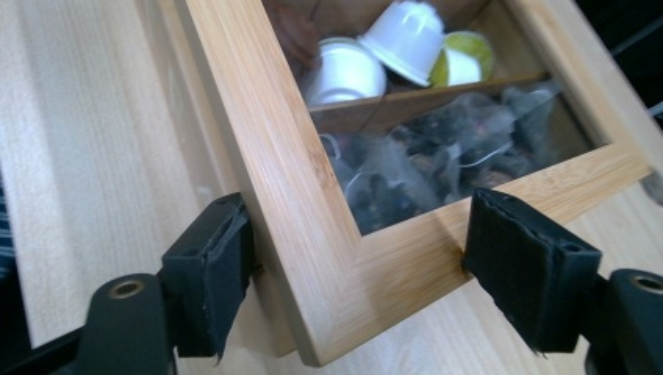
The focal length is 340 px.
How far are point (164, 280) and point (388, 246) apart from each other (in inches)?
2.14

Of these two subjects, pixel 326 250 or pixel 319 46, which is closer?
pixel 326 250

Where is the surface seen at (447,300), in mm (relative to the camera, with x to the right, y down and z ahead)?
(74, 72, 214)

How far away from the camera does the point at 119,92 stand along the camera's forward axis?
18.5 centimetres

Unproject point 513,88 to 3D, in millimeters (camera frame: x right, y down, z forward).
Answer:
(103, -56, 191)

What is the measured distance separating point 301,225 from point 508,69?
22.1cm

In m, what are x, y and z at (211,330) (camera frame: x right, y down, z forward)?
(-0.023, 0.028, 0.066)

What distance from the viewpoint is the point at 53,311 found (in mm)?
140

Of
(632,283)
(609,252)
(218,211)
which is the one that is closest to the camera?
(632,283)

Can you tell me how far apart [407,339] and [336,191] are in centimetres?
14.2

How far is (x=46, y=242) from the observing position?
14.8 cm

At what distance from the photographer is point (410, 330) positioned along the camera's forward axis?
0.649 feet

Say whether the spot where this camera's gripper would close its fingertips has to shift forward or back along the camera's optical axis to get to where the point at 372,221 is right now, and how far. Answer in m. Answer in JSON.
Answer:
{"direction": "forward", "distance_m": 0.034}

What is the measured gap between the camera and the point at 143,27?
0.204 meters

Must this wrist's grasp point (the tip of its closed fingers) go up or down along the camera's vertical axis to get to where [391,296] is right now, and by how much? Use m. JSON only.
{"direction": "down", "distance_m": 0.021}

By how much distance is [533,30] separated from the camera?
0.712 feet

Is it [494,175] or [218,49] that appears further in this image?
[494,175]

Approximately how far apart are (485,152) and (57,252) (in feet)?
0.675

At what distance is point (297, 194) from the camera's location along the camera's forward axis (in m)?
0.086

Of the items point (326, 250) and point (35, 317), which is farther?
point (35, 317)

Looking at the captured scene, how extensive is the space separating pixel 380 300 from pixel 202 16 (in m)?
0.089

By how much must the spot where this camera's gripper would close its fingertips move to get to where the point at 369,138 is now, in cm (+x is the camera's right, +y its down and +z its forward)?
(1.0, -3.1, 5.4)

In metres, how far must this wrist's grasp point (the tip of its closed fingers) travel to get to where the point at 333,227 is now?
0.027

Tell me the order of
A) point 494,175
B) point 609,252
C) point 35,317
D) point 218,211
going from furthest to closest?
point 609,252 → point 494,175 → point 35,317 → point 218,211

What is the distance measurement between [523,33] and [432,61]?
7.8cm

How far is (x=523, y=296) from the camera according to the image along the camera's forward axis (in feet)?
0.242

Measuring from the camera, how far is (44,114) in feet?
0.548
